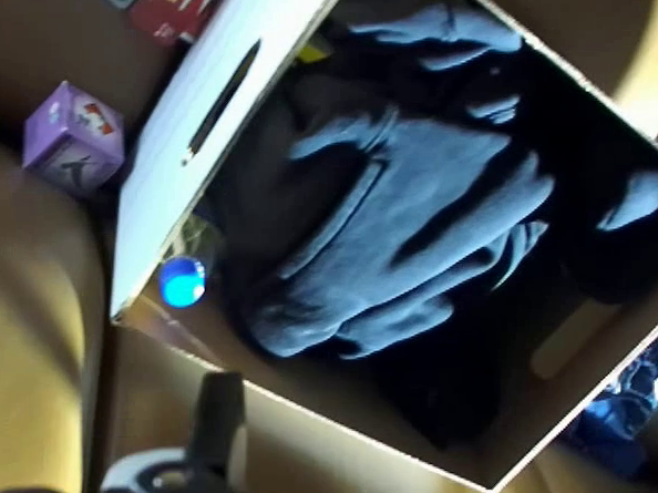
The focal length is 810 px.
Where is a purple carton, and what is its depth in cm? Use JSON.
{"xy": [73, 140], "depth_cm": 68.6}
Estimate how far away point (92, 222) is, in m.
0.706
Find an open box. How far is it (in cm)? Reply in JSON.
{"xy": [191, 133], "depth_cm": 60.0}
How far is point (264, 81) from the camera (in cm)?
51.4
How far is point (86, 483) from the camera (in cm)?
56.7
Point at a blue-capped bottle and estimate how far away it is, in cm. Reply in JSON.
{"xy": [181, 281], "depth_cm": 59.7}
